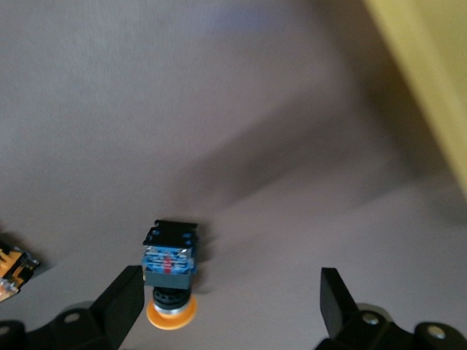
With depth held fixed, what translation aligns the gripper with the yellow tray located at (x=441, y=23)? 114 mm right; 136 mm up
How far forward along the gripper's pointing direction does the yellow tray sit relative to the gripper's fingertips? 20 mm
